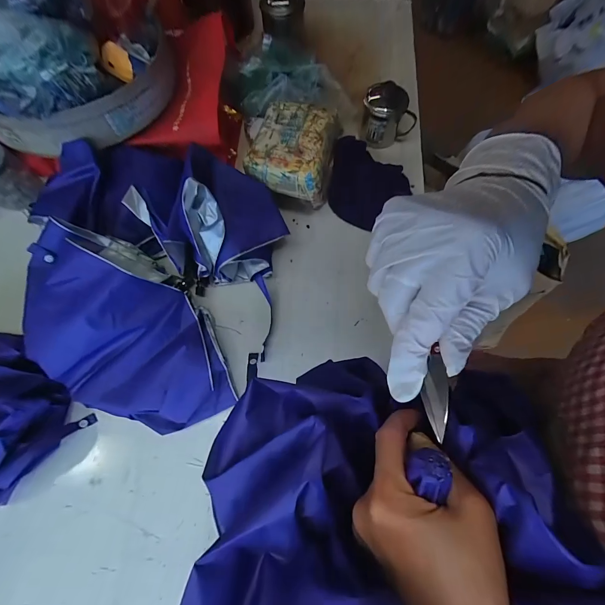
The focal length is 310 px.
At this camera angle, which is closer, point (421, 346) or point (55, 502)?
point (421, 346)

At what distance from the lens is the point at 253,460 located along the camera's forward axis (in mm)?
231

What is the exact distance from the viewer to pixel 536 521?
5.73 inches

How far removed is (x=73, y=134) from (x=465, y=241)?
573mm

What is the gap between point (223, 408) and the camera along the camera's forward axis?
0.454m

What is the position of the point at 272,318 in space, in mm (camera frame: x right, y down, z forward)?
(-50, 27, 507)

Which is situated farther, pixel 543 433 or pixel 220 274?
pixel 220 274

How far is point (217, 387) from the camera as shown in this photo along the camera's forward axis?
45.3 centimetres

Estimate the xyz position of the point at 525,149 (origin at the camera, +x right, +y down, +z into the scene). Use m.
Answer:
(0.135, -0.093, 0.185)

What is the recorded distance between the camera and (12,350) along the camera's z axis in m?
0.415

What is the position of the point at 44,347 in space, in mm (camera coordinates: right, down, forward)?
(-348, 61, 422)

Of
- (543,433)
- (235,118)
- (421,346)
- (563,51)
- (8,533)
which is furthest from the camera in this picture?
(563,51)

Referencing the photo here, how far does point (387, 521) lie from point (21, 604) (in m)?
0.530

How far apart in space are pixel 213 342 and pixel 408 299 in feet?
1.201

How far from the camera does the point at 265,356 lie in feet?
1.600

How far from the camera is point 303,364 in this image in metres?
0.488

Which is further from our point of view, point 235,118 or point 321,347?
point 235,118

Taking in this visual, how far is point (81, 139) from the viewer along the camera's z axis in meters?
0.468

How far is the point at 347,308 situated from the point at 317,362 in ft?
0.334

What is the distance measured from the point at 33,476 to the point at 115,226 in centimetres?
37.8

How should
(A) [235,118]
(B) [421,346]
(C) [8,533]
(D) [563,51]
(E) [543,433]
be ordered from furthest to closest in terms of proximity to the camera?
(D) [563,51] → (A) [235,118] → (C) [8,533] → (E) [543,433] → (B) [421,346]

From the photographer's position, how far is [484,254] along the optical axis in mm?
139

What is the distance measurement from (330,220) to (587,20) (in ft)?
5.455
